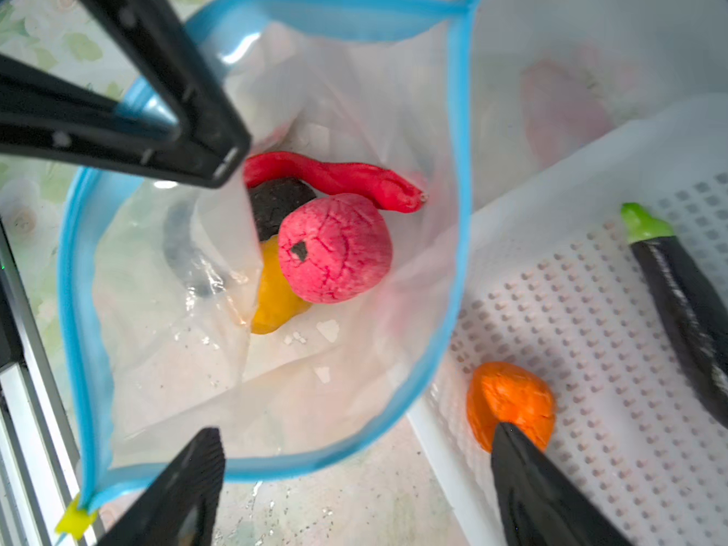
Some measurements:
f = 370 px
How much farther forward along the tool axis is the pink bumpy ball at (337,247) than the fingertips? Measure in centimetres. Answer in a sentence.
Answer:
Counting only the direction the gripper points, the pink bumpy ball at (337,247) is ahead of the jaw tips by 12.2 cm.
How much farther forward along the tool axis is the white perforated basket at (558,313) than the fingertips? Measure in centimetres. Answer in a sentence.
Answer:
Counting only the direction the gripper points, the white perforated basket at (558,313) is ahead of the jaw tips by 18.6 cm.
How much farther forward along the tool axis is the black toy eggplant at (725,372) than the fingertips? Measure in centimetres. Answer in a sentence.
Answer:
Counting only the direction the gripper points, the black toy eggplant at (725,372) is ahead of the jaw tips by 12.2 cm.
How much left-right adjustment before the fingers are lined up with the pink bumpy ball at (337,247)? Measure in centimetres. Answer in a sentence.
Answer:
The arm's lateral step to align the jaws with the pink bumpy ball at (337,247) is 0.6 cm left.
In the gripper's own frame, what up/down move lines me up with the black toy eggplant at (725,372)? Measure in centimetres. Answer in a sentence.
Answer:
For the arm to point straight at the black toy eggplant at (725,372), its up/down shift in the gripper's own frame is 10.6 cm down.
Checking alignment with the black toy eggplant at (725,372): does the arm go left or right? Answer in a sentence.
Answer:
Relative to my fingers, the black toy eggplant at (725,372) is on my right.
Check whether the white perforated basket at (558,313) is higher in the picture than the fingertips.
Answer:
Yes.
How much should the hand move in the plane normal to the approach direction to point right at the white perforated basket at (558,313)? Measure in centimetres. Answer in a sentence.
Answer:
To center the white perforated basket at (558,313) on the tool axis, the gripper moves 17.6 cm right and 10.7 cm down.
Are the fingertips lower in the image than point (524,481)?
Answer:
No.
